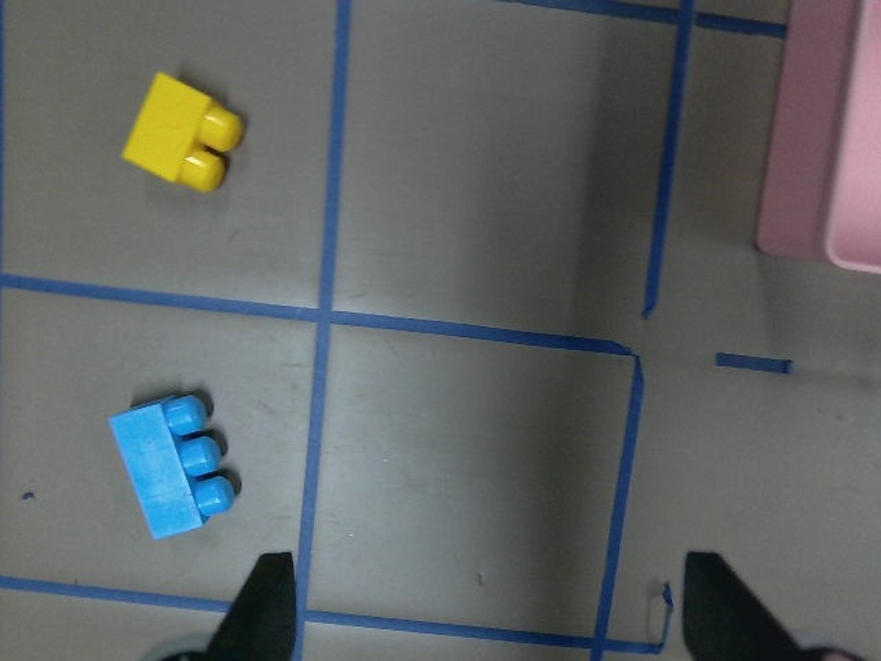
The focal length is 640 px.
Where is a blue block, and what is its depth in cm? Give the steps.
Position in the image: (170, 464)
Opposite edges: (152, 403), (198, 528)
Apparent size = √((198 - 152)² + (528 - 403)²) = 133 px
Actual size ≈ 9.7 cm
Depth = focal length × actual size / apparent size = 640 × 9.7 / 133 = 46.7 cm
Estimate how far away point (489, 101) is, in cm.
45.7
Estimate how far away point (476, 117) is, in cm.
45.9
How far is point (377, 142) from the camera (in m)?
0.459
